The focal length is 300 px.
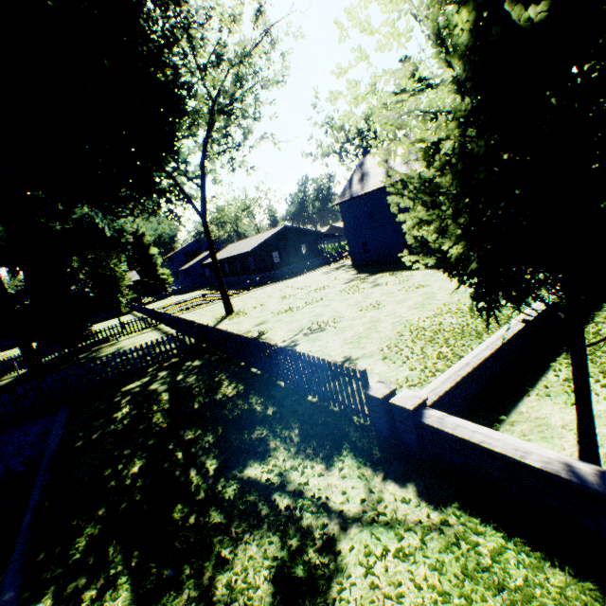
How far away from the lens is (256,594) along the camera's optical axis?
3637 millimetres

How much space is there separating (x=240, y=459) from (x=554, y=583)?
489cm

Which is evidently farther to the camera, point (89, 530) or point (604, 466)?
point (89, 530)

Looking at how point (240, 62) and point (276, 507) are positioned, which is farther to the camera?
point (240, 62)

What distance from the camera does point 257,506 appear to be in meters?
4.90

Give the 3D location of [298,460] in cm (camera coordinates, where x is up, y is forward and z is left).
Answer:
(-293, 563, 8)

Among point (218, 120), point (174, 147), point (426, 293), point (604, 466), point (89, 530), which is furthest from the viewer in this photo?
point (174, 147)

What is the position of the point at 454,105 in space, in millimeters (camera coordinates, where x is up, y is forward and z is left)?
(2168, 3328, -1669)

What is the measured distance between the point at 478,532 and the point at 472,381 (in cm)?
287

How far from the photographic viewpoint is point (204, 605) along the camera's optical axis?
3.65 m

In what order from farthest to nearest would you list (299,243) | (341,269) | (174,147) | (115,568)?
(299,243)
(341,269)
(174,147)
(115,568)

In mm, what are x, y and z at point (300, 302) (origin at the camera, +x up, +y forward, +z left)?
(32, 20656, 161)

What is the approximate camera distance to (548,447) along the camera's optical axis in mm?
4633

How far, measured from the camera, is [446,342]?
29.5 ft

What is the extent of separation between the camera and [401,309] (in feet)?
44.2

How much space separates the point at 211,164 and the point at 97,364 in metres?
17.6

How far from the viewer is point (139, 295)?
156ft

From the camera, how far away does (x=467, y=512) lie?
397 cm

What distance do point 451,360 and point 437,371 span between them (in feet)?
2.22

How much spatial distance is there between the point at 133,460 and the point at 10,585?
2.56 metres

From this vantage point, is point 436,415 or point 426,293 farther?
point 426,293

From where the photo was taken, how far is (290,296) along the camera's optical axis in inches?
944

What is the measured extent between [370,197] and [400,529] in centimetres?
2875
